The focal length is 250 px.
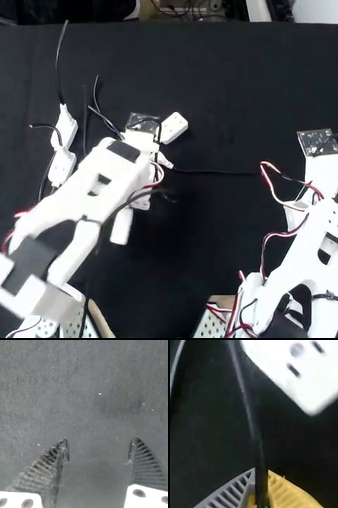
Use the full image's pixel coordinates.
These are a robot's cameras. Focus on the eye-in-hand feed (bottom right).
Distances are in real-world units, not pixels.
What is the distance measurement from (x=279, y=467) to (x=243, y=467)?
22 millimetres

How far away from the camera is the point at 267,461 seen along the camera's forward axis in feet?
0.461

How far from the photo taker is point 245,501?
102mm

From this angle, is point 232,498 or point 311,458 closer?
point 232,498

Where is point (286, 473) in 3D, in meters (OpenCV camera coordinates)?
(0.019, 0.029, 0.142)

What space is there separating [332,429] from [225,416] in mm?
58

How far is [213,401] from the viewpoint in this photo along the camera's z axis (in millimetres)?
134

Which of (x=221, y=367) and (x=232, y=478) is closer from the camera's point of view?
(x=221, y=367)

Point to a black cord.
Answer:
(256,440)

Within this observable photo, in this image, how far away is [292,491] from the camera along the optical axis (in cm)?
10.4

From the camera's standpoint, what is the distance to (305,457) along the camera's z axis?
0.138 m

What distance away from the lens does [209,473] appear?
0.150 meters

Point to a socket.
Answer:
(301, 356)

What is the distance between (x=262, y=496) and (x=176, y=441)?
0.061 m

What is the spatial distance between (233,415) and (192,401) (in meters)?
0.022

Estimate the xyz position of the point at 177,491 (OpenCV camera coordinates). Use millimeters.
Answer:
(-47, 42, 157)

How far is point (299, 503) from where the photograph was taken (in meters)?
0.096

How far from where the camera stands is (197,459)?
0.147 metres

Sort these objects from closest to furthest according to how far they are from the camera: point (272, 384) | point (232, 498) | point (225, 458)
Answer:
point (232, 498), point (272, 384), point (225, 458)
